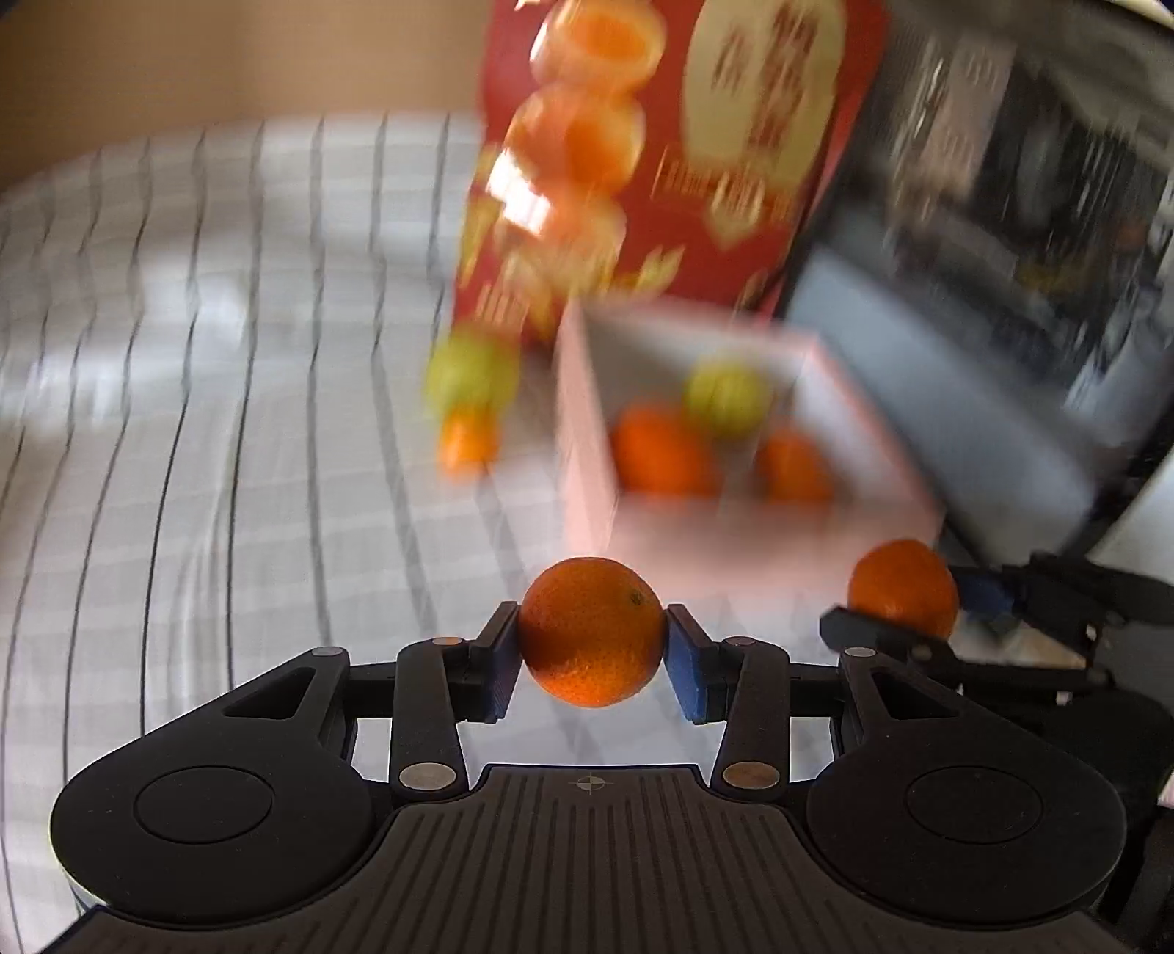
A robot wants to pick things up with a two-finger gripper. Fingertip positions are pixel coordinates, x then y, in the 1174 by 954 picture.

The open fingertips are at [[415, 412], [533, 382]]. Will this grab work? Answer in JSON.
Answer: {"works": true}

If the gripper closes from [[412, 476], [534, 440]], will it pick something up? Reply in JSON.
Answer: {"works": false, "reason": "blocked"}

